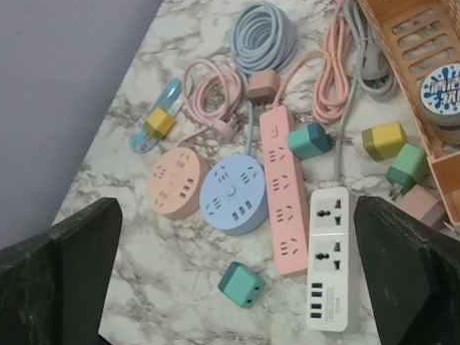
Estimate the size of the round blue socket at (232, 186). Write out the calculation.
Actual size ≈ 11.1 cm
Edges: (230, 157), (236, 235)
Size in pixels = √((236 - 230)² + (235 - 157)²) = 78 px
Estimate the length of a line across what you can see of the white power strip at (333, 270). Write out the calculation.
Actual size ≈ 15.6 cm
Edges: (331, 331), (337, 188)
Size in pixels = √((337 - 331)² + (331 - 188)²) = 143 px
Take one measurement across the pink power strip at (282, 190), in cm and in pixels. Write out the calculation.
Actual size ≈ 4.7 cm
Edges: (267, 192), (303, 188)
Size in pixels = √((303 - 267)² + (192 - 188)²) = 36 px
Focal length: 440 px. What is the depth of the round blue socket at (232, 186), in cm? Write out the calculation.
Distance = focal length × actual size / size in pixels = 440 × 11.1 / 78 = 62.6 cm
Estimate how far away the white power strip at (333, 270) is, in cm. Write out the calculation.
Distance = focal length × actual size / size in pixels = 440 × 15.6 / 143 = 48.0 cm
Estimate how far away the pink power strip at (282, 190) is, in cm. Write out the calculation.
Distance = focal length × actual size / size in pixels = 440 × 4.7 / 36 = 57.4 cm
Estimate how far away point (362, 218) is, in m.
0.140
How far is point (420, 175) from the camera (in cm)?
46.6
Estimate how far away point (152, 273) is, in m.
0.651
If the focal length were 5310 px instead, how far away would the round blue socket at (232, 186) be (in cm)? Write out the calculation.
Distance = focal length × actual size / size in pixels = 5310 × 11.1 / 78 = 755.7 cm
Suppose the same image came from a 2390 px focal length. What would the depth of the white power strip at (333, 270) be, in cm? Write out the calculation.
Distance = focal length × actual size / size in pixels = 2390 × 15.6 / 143 = 260.7 cm
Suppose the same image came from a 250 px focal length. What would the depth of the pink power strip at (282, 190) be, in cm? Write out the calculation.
Distance = focal length × actual size / size in pixels = 250 × 4.7 / 36 = 32.6 cm
